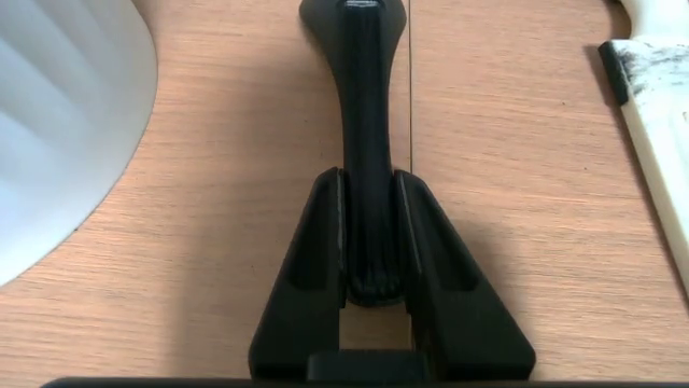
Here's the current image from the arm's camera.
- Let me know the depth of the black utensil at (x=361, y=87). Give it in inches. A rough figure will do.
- Approximately 5in.
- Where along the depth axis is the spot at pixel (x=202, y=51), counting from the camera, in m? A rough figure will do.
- Around 0.15m.
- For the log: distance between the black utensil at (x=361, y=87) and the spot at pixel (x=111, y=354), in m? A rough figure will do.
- 0.12m
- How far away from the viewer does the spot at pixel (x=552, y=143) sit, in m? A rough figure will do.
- The camera is 0.14m from the spot at pixel (x=552, y=143).
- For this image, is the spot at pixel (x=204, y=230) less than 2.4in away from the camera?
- No
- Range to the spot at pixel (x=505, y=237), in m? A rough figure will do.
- 0.12m or so.
